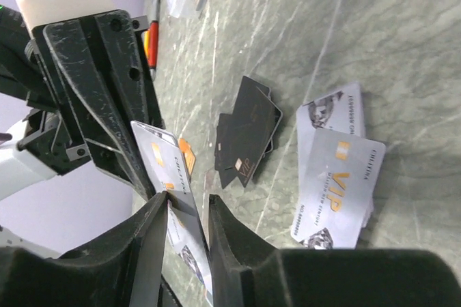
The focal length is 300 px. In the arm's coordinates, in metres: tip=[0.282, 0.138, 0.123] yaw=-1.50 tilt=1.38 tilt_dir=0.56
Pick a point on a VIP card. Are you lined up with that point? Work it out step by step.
VIP card: pixel (347, 156)
Spot straight below the gripper: (339, 203)
Gap right in the image ≈ 0.009 m
Gap up in the image ≈ 0.028 m
Image right, in the arm's axes = (cos(yaw), sin(yaw)) = (cos(-1.50), sin(-1.50)) = (0.071, -0.997)
Image up, in the arm's axes = (-sin(yaw), cos(yaw)) = (0.997, 0.071)
Move = gap right × image right + gap up × image up = 0.009 × (0.071, -0.997) + 0.028 × (0.997, 0.071) = (0.029, -0.007) m
Target = tip + move = (0.282, 0.138) + (0.029, -0.007) = (0.311, 0.131) m
Length of the move = √(0.029² + (-0.007)²) = 0.030 m
Lined up (within 0.02 m)? 0.030 ≥ 0.02, so no
